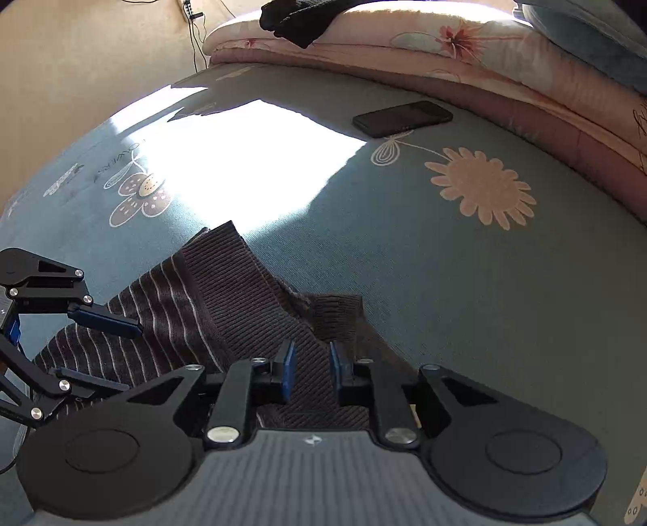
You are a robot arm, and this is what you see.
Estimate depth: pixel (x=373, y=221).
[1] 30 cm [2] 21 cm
1
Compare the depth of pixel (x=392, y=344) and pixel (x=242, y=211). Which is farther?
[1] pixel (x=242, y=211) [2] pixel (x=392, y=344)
1
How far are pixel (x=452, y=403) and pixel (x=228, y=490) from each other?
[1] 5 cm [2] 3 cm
1
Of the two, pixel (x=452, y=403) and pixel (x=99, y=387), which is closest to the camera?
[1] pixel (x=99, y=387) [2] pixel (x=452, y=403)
2
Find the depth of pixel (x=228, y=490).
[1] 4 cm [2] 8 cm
1
